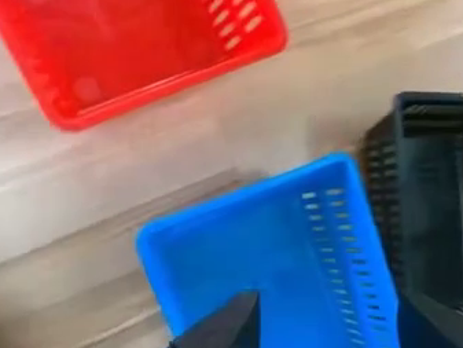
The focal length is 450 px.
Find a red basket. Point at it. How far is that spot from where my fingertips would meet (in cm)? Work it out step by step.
Where the fingertips would meet: at (338, 312), depth: about 11.0 cm
Red basket: at (116, 44), depth: about 23.3 cm
Forward = object depth - fingertip depth = 23.3 - 11.0 = 12.3 cm
Right of the fingertips: about -10.6 cm
Down from the fingertips: about -11.9 cm
Straight-line distance = sqrt(forward^2 + right^2 + down^2) = sqrt(12.3^2 + (-10.6)^2 + (-11.9)^2) = 20.1 cm
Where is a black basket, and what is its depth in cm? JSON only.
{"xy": [451, 146], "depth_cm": 33.0}
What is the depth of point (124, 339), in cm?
24.6
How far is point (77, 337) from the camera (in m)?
0.236
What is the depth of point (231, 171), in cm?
26.5
